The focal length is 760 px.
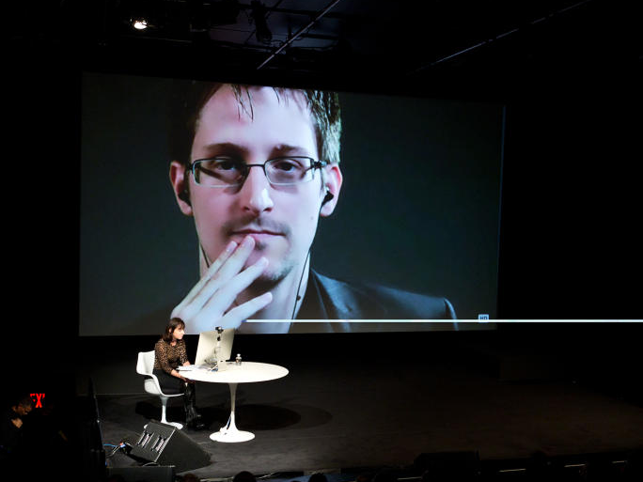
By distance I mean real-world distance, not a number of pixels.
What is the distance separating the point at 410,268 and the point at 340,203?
1123 millimetres

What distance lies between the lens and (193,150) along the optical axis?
318 inches

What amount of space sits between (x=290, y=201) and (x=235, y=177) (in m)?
0.64

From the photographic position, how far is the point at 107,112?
312 inches

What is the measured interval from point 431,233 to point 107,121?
3791mm

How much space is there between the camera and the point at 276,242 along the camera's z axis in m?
8.23

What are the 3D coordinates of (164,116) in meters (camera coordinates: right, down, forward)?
(-1.64, -1.31, 8.07)

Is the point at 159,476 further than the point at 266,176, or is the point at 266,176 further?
the point at 266,176

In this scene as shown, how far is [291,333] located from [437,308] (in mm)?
1803

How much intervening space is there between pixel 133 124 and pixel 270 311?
244cm

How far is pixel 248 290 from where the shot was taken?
8199 millimetres

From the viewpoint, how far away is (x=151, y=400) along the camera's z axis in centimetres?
782

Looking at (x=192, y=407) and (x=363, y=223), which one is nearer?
(x=192, y=407)

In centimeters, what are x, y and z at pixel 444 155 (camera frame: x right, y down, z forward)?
(144, -100, 887)

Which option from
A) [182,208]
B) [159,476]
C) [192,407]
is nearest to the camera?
[159,476]

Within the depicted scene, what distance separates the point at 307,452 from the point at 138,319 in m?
2.82

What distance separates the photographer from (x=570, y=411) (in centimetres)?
753

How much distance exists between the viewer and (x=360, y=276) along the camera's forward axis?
8625mm

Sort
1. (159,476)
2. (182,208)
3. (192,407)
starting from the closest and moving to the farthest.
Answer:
(159,476) < (192,407) < (182,208)

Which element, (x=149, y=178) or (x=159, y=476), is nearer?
(x=159, y=476)

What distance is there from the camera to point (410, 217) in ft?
28.8

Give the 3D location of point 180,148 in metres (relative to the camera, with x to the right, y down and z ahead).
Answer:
(-1.48, -0.97, 8.09)

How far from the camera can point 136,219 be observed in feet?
26.4
